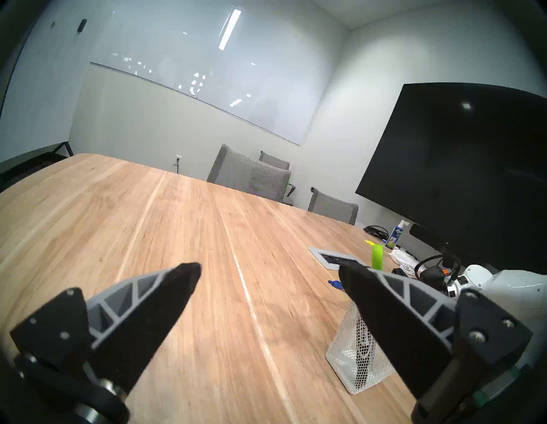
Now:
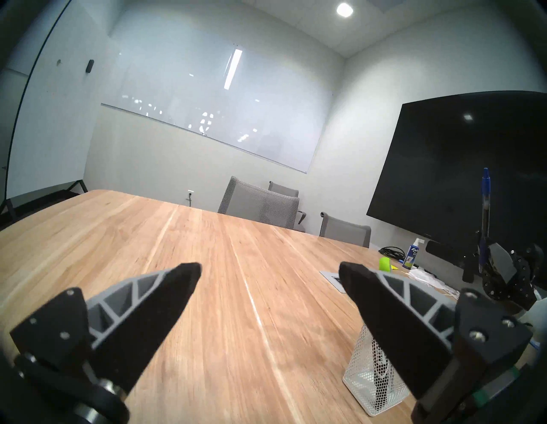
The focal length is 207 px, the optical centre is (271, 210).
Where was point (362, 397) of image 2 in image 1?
[343, 374]
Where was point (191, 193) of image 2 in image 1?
[178, 158]
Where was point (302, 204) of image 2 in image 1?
[292, 177]
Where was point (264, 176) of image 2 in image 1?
[255, 145]
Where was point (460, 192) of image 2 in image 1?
[451, 180]
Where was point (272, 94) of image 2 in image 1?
[270, 58]
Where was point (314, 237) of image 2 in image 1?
[303, 212]
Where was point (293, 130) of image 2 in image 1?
[289, 99]
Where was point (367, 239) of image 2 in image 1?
[354, 217]
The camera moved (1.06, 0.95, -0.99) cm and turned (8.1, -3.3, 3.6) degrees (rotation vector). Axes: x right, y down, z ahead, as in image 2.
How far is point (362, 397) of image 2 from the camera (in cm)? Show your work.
Same point in image 1: (343, 374)
Lens distortion: too large to triangulate
Depth by eye ~ 22.0 cm
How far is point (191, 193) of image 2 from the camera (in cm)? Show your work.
Same point in image 1: (178, 158)
Lens distortion: small
With the camera's turn undone = (178, 158) rotated by (-8.1, 3.3, -3.6) degrees = (192, 194)
Disparity in x = 192 - 191 = 1 px, too small to triangulate
Depth by eye ~ 252.0 cm
